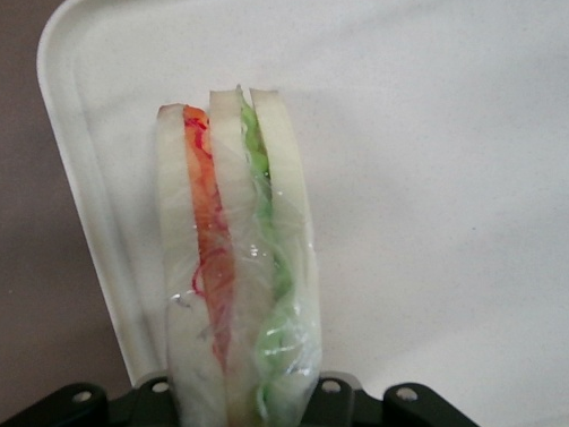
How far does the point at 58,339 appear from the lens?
8.51 inches

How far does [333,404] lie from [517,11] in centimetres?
18.6

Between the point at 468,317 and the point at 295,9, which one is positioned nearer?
the point at 295,9

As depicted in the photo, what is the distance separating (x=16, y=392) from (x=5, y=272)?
6.2cm

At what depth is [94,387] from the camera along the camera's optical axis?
0.375 feet

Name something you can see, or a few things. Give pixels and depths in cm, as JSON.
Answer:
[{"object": "sandwich", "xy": [235, 273], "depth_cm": 12.4}, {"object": "tray", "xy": [467, 160], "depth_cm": 20.4}]

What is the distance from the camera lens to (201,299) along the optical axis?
121 millimetres

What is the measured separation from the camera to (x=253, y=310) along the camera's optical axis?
0.118m

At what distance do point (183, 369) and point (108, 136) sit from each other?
0.408 ft

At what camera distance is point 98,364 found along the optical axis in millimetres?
219

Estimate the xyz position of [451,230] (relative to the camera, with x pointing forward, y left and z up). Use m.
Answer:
(0.210, -0.081, -0.008)

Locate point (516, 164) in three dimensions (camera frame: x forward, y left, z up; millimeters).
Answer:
(205, -110, 23)

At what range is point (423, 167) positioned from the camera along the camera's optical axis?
204 mm

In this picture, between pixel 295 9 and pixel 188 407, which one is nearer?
pixel 188 407

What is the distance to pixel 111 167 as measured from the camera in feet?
0.654

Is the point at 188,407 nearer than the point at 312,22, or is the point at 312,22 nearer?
the point at 188,407

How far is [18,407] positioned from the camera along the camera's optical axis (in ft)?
0.727

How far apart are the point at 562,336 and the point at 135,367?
0.705ft
